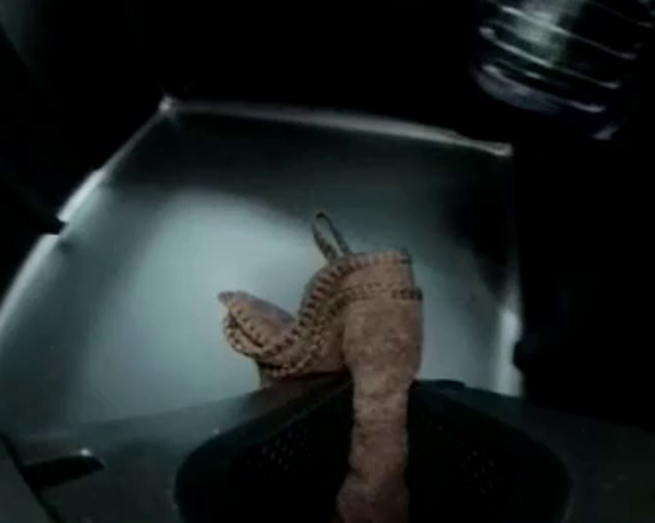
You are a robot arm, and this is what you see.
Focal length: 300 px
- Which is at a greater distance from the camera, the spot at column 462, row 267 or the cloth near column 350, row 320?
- The spot at column 462, row 267.
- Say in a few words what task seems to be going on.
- Picking up or placing a cloth
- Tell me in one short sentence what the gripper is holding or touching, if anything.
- The gripper seems to be touching or holding a brown cloth with a stitched edge and a small loop.
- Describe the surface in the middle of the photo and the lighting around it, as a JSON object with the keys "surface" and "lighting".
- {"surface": "smooth, pale grey-green, roughly rectangular", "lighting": "dim, with dark surroundings"}
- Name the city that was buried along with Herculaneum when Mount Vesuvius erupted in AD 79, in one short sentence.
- The city was Pompeii.
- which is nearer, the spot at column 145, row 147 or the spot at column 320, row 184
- The spot at column 320, row 184.
